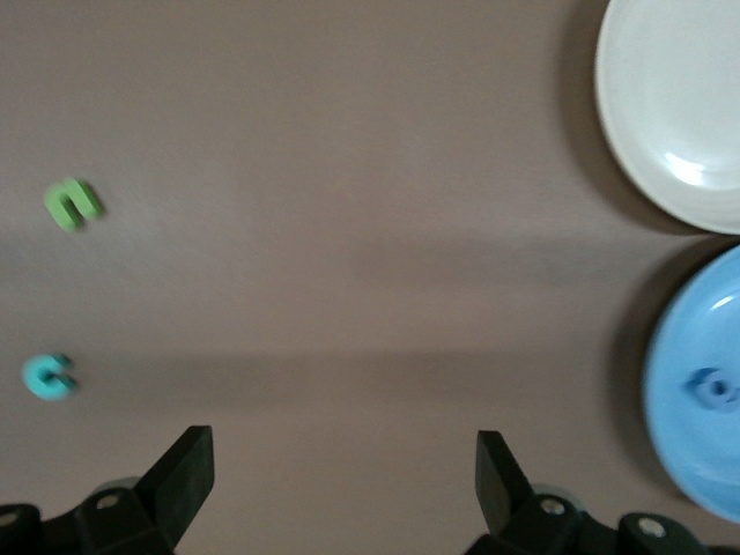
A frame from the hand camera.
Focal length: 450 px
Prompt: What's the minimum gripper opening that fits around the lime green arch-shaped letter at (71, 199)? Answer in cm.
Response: About 2.8 cm, judging by the image.

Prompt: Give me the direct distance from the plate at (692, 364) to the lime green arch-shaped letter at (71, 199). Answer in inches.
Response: About 16.3 in, straight-line.

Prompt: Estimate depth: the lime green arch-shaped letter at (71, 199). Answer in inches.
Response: 10.4 in.

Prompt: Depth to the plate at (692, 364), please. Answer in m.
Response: Estimated at 0.304 m.

